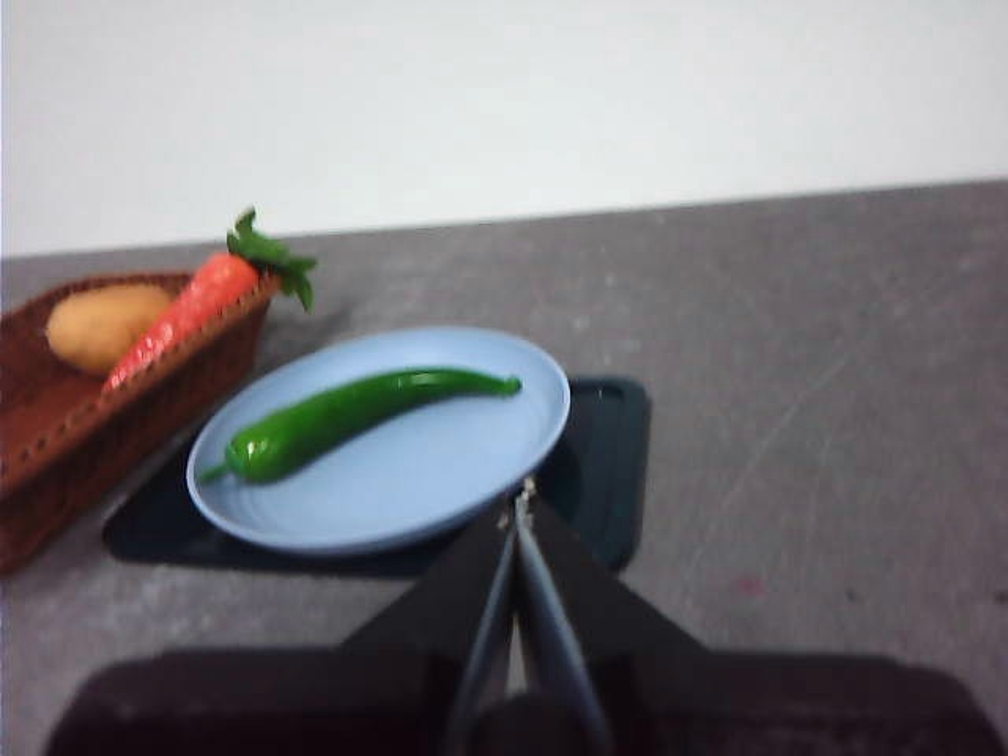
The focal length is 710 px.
Who's closer to the camera, the dark tray seen at x=589, y=479 or the potato seen at x=96, y=323? Tell me briefly.
=> Should be the dark tray.
Quick one: depth of the basket seen at x=74, y=440? Tell me briefly.
=> Around 341 mm.
distance camera the plate seen at x=415, y=476
Tell me briefly.
=> Looks like 364 mm.
Measure the width of the potato seen at x=96, y=323 from the image. Tell me briefly.
=> Looks like 65 mm.
